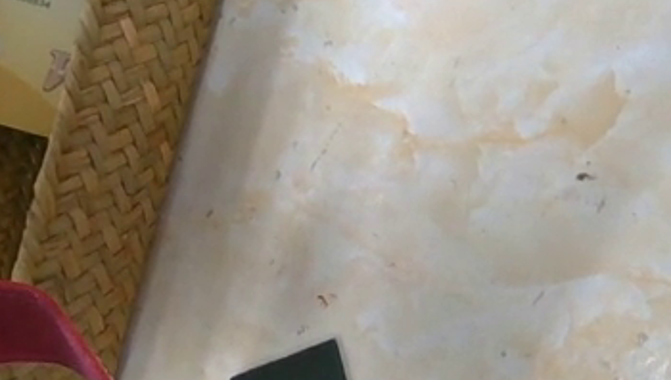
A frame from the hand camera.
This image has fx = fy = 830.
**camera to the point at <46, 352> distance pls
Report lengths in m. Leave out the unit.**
0.150

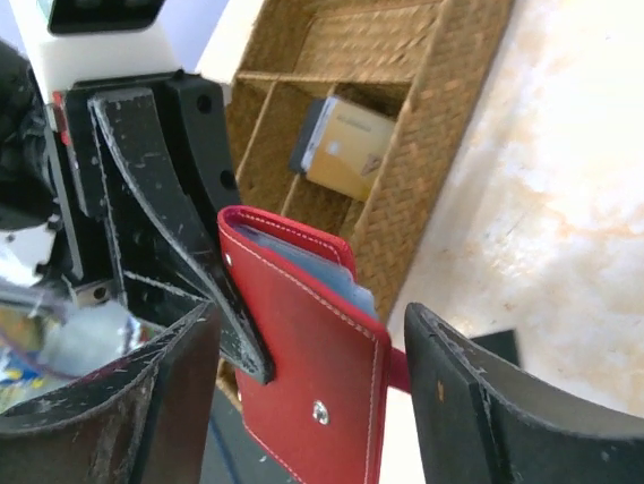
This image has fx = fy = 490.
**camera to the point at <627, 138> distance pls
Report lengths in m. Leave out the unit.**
0.264

